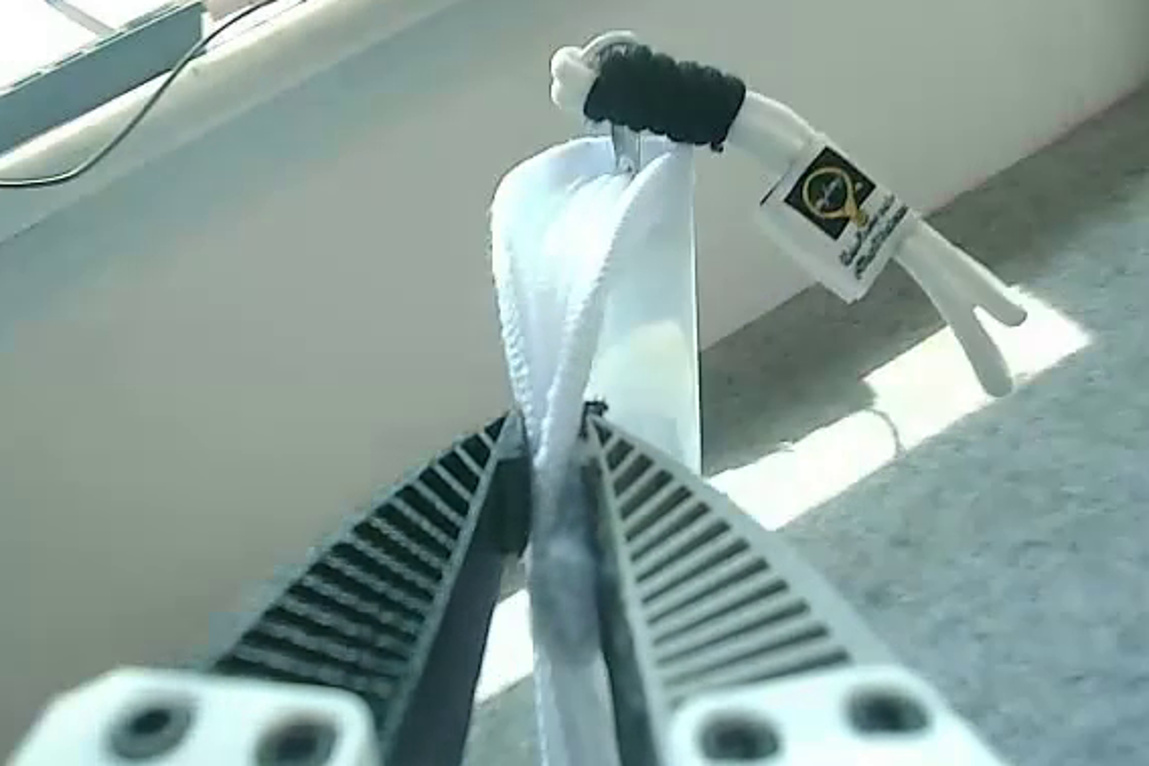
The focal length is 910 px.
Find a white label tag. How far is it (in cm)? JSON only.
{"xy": [829, 215], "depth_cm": 20.1}
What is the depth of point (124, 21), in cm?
77.5
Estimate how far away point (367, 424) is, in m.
0.503
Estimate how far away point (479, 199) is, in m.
0.486
